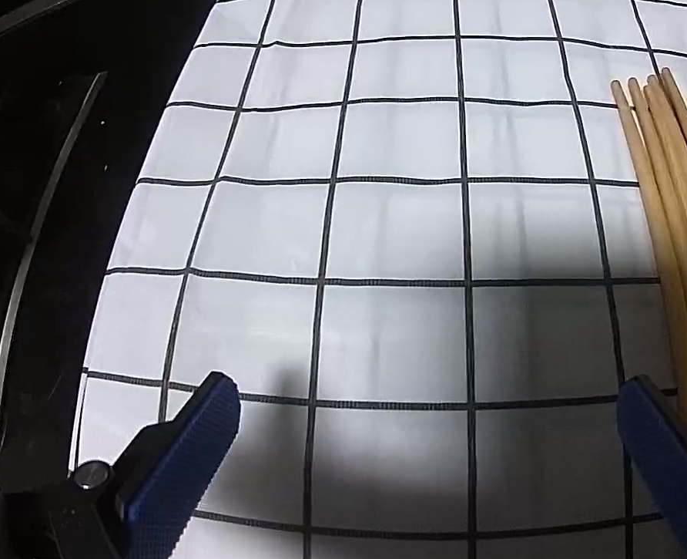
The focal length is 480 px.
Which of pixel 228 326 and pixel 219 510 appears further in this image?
pixel 228 326

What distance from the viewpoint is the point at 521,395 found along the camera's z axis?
5.14 inches

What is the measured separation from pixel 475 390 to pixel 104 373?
0.124 meters

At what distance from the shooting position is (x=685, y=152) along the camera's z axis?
0.145 meters

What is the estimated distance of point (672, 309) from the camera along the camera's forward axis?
12.7cm

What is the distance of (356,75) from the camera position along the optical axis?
19.0 centimetres

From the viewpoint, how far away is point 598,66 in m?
0.170

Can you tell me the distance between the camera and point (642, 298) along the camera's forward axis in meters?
0.133

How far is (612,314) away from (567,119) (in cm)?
8.2

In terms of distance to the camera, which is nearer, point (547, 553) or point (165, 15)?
point (547, 553)

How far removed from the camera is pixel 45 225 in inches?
8.00

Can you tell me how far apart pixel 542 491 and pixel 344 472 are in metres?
0.058

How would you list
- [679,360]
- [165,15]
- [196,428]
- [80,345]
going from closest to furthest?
[196,428] → [679,360] → [80,345] → [165,15]

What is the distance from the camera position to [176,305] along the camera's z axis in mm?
157

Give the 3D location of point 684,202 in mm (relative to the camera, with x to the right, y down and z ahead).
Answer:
(123, -27, 138)

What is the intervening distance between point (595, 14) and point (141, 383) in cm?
25.1

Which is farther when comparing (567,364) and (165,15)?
(165,15)

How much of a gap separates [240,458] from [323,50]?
17.2cm

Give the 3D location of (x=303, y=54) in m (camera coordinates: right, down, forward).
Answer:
(-0.021, -0.102, 0.200)

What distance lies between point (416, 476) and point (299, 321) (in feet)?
0.197

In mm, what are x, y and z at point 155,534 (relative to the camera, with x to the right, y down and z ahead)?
(-36, 46, 72)

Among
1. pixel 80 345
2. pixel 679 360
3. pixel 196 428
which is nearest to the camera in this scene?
pixel 196 428

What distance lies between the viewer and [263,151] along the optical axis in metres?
0.182
